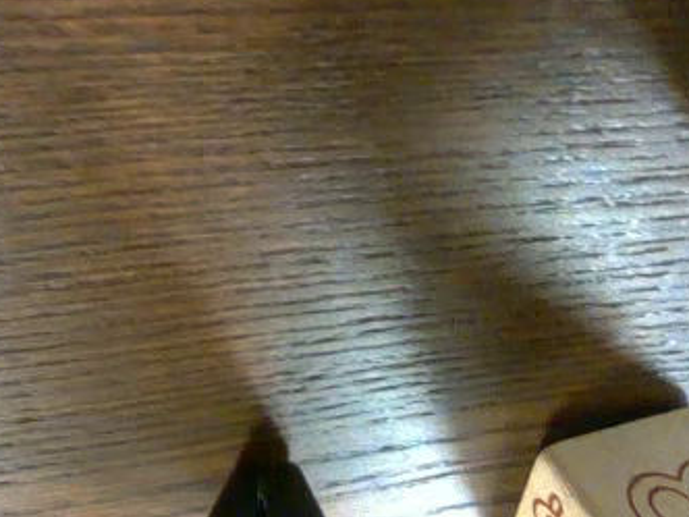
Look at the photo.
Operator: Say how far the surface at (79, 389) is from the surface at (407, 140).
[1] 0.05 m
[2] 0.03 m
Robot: [1]
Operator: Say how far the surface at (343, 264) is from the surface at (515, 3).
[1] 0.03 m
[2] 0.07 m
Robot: [1]
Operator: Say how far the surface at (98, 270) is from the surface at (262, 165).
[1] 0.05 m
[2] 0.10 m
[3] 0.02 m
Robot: [3]
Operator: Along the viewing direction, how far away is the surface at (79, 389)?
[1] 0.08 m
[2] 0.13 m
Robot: [1]
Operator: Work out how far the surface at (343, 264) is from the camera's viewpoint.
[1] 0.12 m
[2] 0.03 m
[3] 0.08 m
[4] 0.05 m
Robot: [3]
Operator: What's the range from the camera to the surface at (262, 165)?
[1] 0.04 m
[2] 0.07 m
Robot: [2]
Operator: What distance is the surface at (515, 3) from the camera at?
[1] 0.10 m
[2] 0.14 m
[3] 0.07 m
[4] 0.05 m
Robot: [3]
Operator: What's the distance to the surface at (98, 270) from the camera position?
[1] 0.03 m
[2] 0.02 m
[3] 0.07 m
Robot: [3]
